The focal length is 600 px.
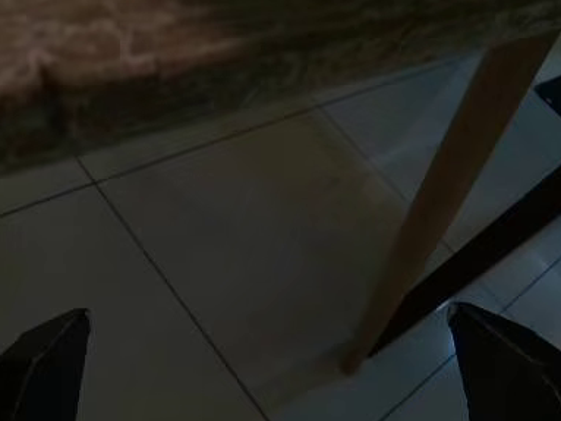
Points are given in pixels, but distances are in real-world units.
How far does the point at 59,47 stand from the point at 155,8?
0.057 feet

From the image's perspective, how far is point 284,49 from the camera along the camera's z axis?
97 mm

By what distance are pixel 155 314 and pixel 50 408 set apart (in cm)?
83.4

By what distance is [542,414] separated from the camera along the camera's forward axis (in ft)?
0.275

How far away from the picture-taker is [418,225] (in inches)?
25.45

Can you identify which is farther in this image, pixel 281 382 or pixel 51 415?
pixel 281 382

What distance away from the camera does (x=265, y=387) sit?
2.945 feet

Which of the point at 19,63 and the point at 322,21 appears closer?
the point at 19,63

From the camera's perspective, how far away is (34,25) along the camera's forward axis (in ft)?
0.260

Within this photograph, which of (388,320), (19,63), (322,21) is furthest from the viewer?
(388,320)

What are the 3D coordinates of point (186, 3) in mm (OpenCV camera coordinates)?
(-15, -32, 92)

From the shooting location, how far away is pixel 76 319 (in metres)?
0.105

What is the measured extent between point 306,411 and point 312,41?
0.871 m

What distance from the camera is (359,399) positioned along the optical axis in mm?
963

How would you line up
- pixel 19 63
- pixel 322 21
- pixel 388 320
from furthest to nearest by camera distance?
pixel 388 320 > pixel 322 21 > pixel 19 63

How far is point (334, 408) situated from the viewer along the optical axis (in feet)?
3.051

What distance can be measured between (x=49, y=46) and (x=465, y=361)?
0.282ft

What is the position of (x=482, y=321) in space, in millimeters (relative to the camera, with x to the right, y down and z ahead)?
(34, 19, 103)

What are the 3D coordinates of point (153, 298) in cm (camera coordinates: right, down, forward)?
(-20.0, 13.7, 91.0)

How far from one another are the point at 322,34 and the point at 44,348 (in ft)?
0.223

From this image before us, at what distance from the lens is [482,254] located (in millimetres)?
758

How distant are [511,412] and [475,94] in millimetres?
481

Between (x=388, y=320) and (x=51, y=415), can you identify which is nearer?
(x=51, y=415)
